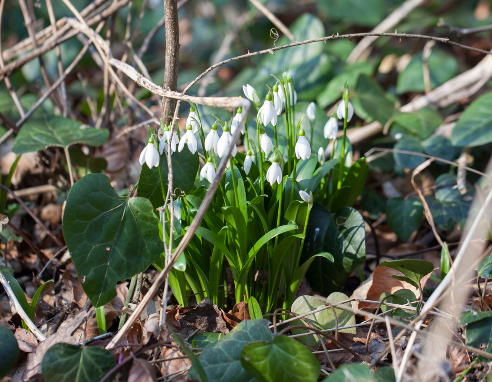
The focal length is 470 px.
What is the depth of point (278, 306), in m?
0.386
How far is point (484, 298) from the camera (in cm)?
37.9
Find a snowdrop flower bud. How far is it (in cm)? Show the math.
Position in the image: (267, 112)
Endpoints: (267, 94), (267, 124)
Size in pixels = 124 − 94 = 30 px
Real size ≈ 2.0 cm
Distance from the camera = focal length × real size ÷ size in pixels = 470 × 2.0 ÷ 30 = 31.3 cm
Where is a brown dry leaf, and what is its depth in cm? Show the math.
Position in the image: (379, 287)
Endpoints: (351, 298), (430, 274)
Size in pixels = √((430 − 351)² + (298 − 274)²) = 83 px
Real size ≈ 6.8 cm
Distance from the camera = focal length × real size ÷ size in pixels = 470 × 6.8 ÷ 83 = 38.5 cm
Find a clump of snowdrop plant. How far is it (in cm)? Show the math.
Position in the image: (253, 193)
Endpoints: (209, 298), (292, 77)
Size in pixels = √((292 − 209)² + (298 − 77)²) = 236 px
Real size ≈ 17.5 cm
Distance from the camera = focal length × real size ÷ size in pixels = 470 × 17.5 ÷ 236 = 34.9 cm
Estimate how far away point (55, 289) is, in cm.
42.4
